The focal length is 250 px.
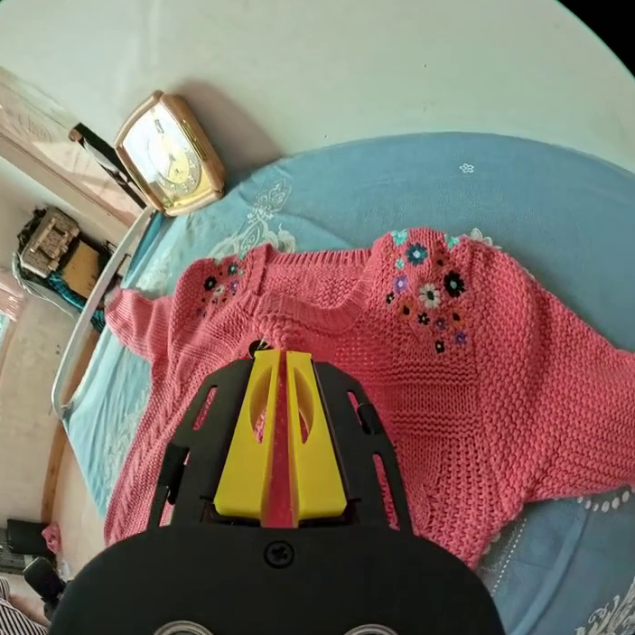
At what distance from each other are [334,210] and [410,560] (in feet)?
1.396

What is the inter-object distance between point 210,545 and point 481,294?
274mm

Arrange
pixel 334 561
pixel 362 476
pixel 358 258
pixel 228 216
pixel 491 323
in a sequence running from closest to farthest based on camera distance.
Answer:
pixel 334 561, pixel 362 476, pixel 491 323, pixel 358 258, pixel 228 216

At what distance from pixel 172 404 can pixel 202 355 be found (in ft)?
0.311

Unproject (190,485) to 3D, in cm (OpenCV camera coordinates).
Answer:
(-3.3, 4.4, 5.1)

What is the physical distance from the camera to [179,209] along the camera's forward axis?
2.388 ft

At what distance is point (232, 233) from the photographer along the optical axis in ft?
1.682

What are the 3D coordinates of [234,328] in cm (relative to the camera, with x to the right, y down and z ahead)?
(-11.8, 1.3, 34.7)

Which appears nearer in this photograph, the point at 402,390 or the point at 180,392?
the point at 402,390

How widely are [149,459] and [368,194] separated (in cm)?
54.0

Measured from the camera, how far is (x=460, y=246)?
0.764 feet

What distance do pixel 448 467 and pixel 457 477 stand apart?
0.039 feet

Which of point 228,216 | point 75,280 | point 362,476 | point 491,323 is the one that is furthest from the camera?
point 75,280

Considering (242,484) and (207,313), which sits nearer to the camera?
(242,484)

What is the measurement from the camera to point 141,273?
68.4 cm

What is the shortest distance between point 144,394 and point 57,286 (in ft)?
6.606

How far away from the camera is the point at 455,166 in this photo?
33.3cm

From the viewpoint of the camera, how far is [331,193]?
16.62 inches

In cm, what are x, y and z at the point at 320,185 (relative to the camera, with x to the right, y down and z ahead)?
(1.1, -24.8, 45.0)

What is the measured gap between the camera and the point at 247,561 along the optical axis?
0.111 ft

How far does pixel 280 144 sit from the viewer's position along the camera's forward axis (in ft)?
1.844

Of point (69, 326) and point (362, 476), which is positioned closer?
point (362, 476)

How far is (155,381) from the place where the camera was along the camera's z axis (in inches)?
14.37
